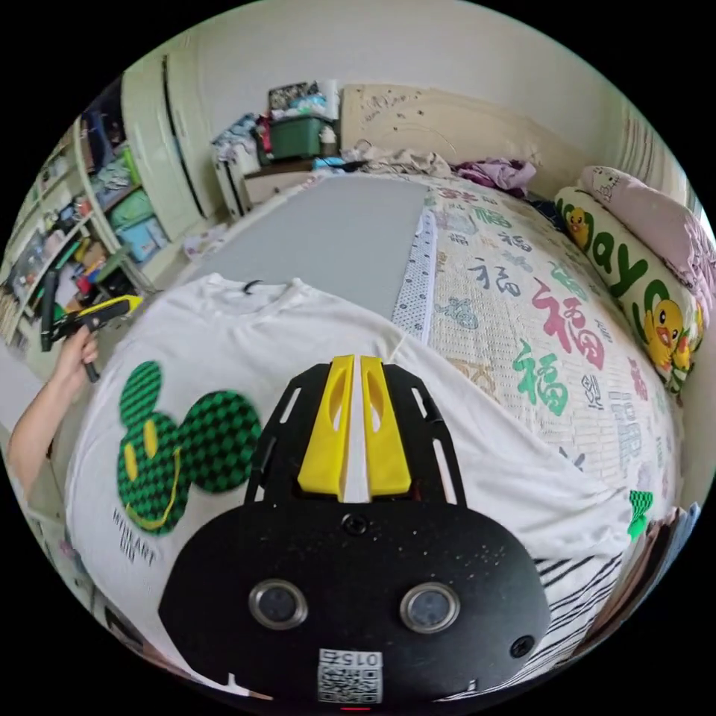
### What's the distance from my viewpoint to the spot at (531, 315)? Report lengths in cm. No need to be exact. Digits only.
39

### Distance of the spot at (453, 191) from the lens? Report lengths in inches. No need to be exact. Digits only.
32

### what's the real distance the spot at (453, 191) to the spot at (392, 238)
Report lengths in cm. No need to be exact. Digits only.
74

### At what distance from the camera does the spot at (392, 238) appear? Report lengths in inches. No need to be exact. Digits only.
20

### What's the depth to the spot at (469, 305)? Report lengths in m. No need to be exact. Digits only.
0.40

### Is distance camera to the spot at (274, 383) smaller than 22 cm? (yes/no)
No

